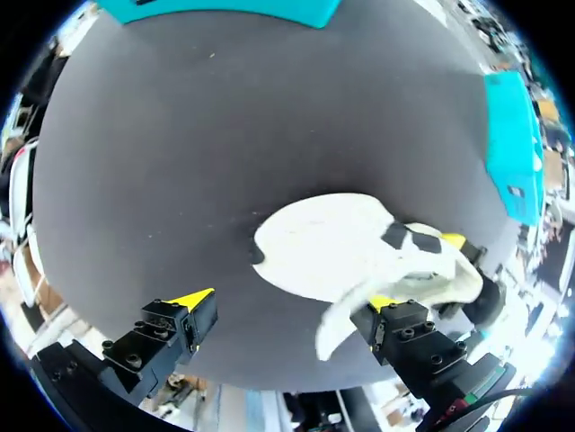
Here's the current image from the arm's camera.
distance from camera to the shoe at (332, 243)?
14.9 cm
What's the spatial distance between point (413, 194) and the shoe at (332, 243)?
15.8 cm
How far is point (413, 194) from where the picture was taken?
21.3 cm
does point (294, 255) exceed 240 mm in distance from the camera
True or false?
false
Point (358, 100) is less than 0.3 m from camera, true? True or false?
true
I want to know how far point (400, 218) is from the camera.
22.0 cm
